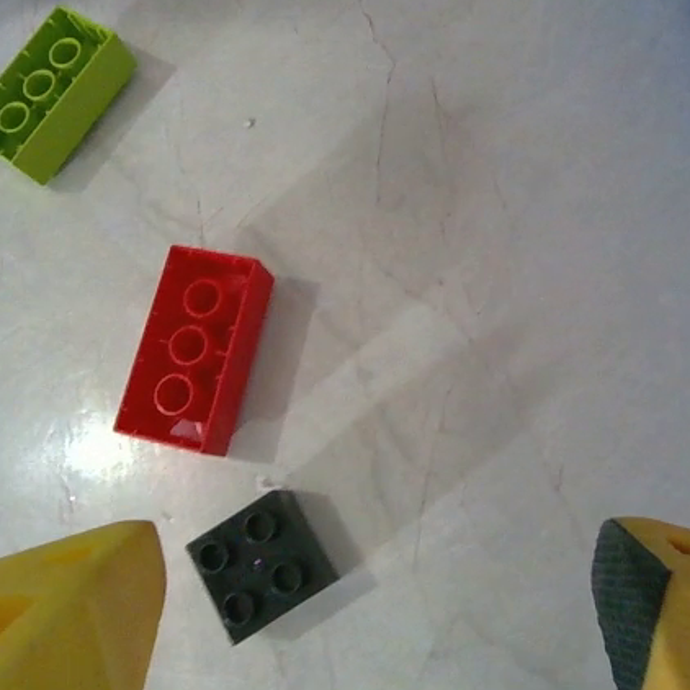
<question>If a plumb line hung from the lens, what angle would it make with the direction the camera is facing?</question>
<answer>17°</answer>
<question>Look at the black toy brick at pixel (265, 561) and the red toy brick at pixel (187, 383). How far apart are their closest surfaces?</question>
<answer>21 mm</answer>
